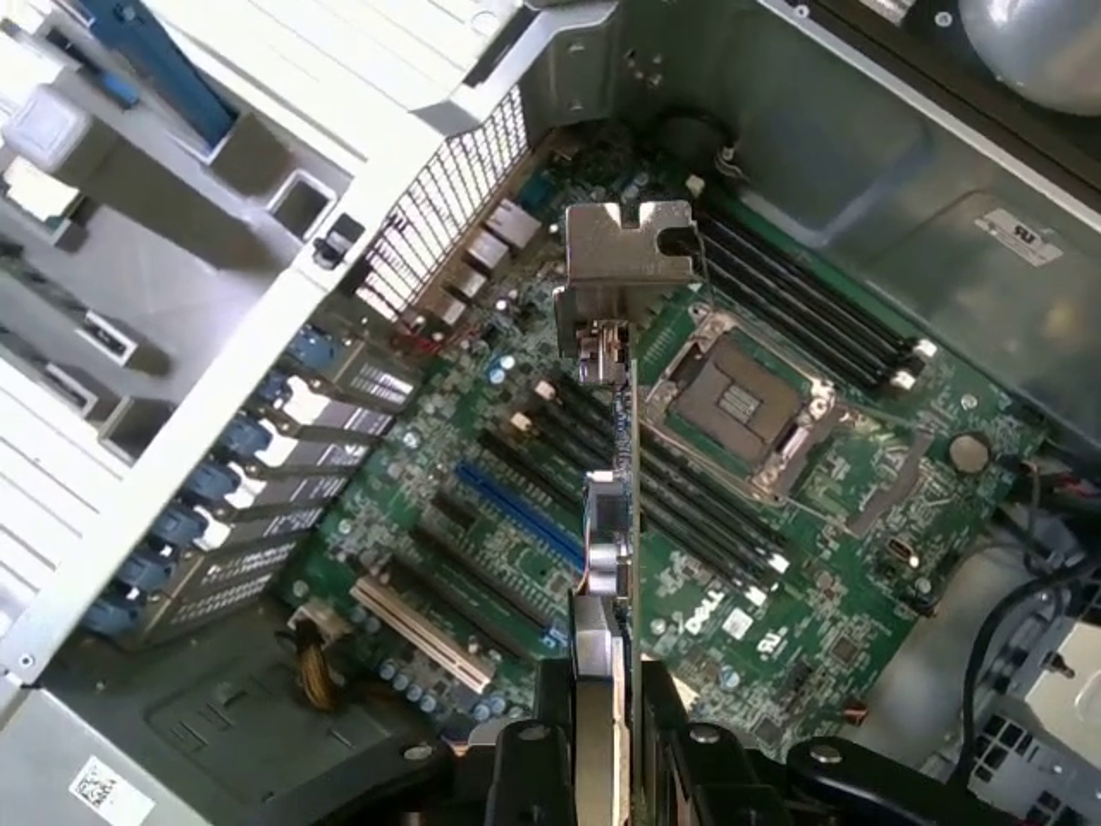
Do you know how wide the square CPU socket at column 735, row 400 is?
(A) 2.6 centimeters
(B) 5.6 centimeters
B
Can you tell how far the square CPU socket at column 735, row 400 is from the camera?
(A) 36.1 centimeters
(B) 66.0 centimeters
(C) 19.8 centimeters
A
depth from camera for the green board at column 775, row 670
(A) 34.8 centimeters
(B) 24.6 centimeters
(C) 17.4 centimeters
A
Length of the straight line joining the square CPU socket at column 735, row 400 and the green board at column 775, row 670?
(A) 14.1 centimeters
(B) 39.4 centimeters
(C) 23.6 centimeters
A
